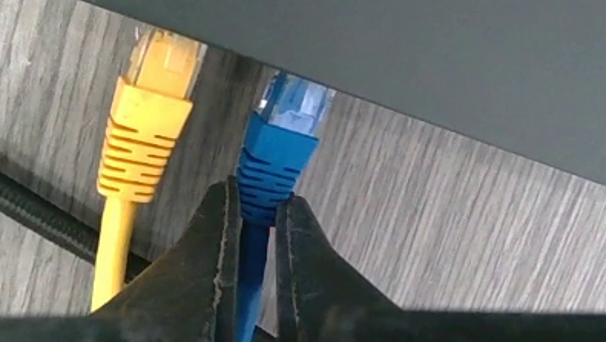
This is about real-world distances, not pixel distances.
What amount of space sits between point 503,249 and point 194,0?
0.123 metres

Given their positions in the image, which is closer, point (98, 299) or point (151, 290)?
point (151, 290)

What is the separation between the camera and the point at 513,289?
0.652 ft

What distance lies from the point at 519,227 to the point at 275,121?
0.091 meters

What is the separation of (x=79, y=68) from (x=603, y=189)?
0.152 metres

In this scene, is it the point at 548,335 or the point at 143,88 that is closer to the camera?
the point at 548,335

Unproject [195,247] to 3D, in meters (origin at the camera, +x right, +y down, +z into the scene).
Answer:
(-0.017, 0.012, 0.106)

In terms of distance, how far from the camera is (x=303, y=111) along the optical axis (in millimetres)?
135

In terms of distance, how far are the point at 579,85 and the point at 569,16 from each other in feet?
0.054

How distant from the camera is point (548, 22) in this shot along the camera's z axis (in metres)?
0.138

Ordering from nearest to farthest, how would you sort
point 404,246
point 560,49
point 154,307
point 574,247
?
point 154,307, point 560,49, point 404,246, point 574,247

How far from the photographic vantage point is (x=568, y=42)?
14.2 cm

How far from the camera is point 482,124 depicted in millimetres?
141

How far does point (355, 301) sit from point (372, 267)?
90 millimetres

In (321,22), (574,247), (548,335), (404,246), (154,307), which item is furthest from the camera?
(574,247)

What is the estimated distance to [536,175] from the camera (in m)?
0.186

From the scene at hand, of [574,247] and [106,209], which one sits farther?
[574,247]

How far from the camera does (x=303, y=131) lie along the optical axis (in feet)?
0.445

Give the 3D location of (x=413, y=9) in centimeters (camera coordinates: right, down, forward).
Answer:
(2.1, -3.1, 12.5)

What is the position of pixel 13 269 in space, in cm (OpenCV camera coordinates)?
(-6.2, 2.1, 13.9)

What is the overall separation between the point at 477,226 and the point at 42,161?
0.115 metres

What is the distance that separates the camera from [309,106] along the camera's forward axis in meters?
0.135

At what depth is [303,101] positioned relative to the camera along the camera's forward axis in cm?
13.4
